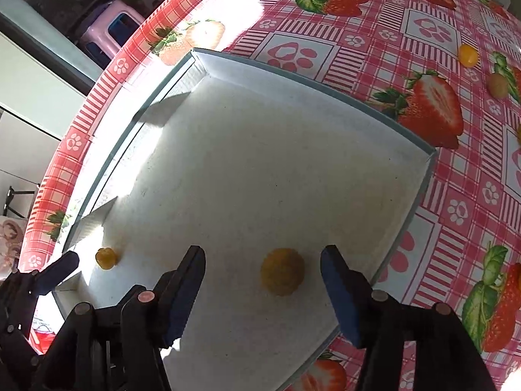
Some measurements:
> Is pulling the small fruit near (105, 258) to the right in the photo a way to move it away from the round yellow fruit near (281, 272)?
No
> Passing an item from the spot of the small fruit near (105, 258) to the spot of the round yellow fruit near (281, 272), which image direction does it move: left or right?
Right
